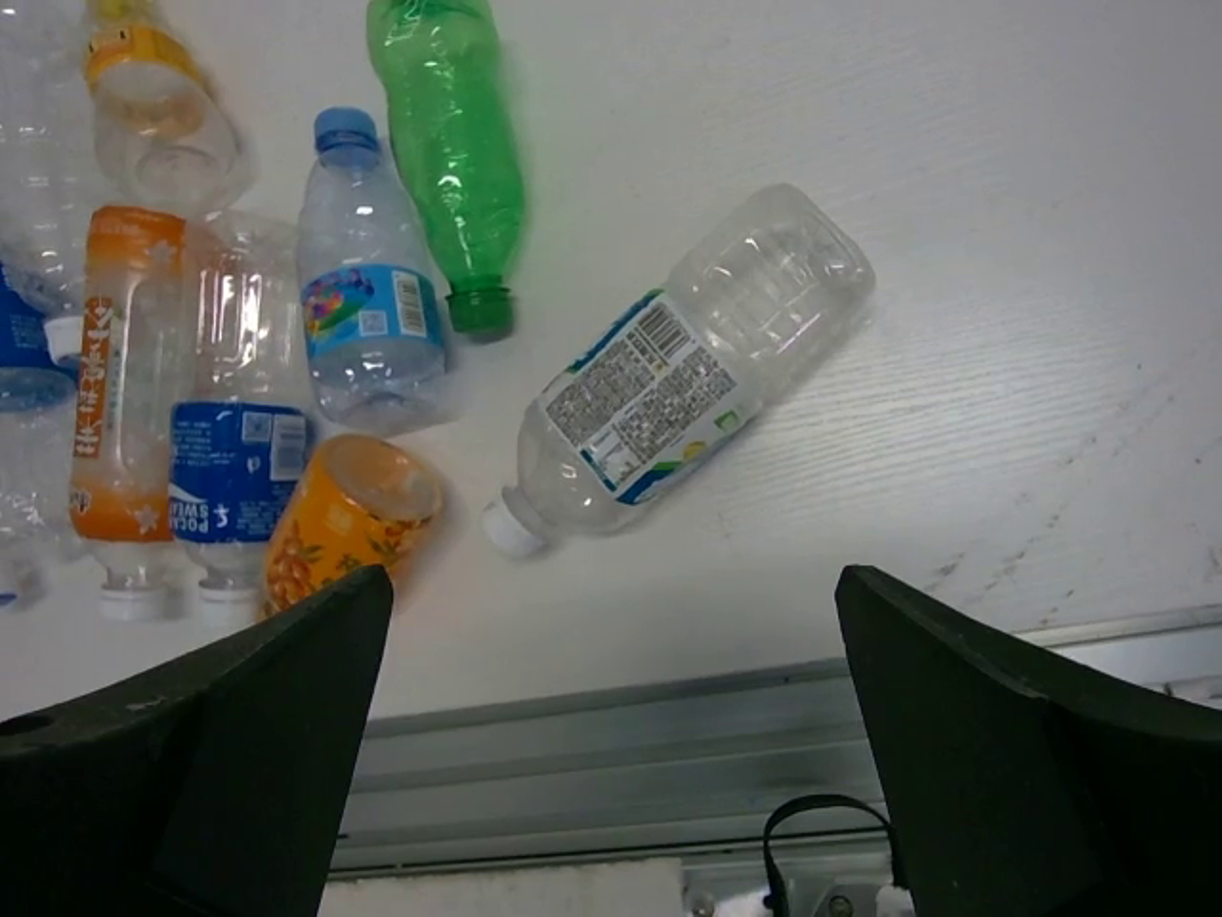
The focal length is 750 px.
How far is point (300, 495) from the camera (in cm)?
33.8
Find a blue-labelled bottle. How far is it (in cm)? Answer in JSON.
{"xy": [375, 342], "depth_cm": 33.5}
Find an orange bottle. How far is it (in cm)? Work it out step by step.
Pixel: (138, 344)
Endpoints: (118, 618), (147, 210)
Size in the image = √((147 − 118)² + (618 − 210)²) = 409 px
Actual size ≈ 21.9 cm
Distance = focal length × actual size ÷ size in the image = 750 × 21.9 ÷ 409 = 40.2 cm
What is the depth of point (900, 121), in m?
0.34
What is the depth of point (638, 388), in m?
0.30
